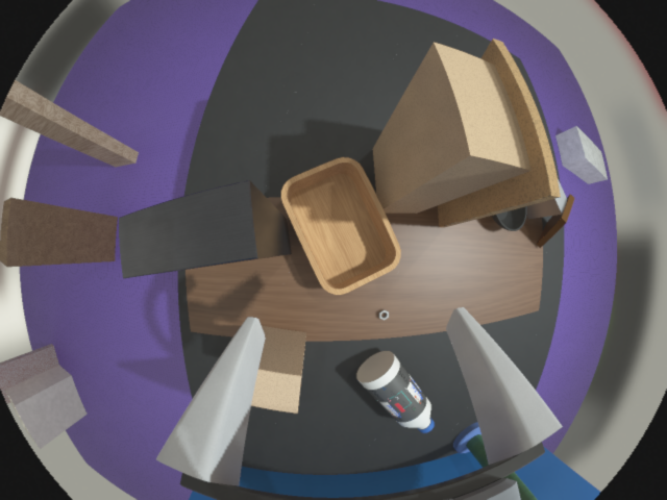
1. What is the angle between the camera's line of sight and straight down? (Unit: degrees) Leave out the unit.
4
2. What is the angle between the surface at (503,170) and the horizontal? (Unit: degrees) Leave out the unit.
90
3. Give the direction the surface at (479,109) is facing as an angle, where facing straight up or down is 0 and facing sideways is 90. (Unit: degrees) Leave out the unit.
0
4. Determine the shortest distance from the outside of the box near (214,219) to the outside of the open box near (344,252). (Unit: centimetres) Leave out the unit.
0.6
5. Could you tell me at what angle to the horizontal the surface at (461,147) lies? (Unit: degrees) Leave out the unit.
90
